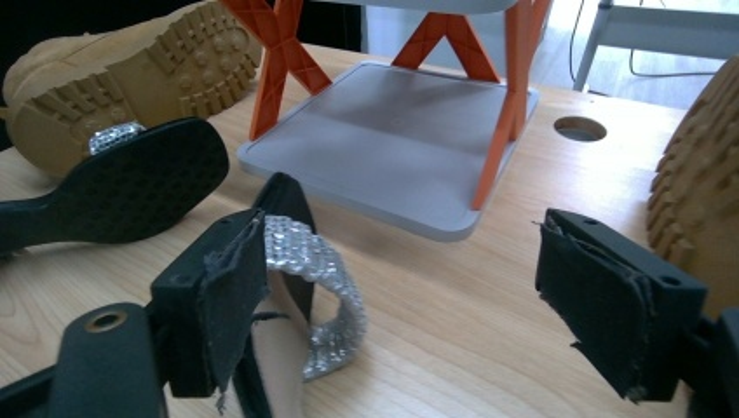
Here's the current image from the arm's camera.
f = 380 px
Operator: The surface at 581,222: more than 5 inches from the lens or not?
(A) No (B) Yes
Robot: A
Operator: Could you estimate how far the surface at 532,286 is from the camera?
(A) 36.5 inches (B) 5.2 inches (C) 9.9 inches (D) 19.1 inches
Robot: C
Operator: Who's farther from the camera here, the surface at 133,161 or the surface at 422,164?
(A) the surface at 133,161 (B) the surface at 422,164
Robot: B
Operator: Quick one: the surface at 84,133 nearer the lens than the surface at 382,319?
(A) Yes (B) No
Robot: B
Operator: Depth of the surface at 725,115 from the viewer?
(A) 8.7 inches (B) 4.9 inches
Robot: A
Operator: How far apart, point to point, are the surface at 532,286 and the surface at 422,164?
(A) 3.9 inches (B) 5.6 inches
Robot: B
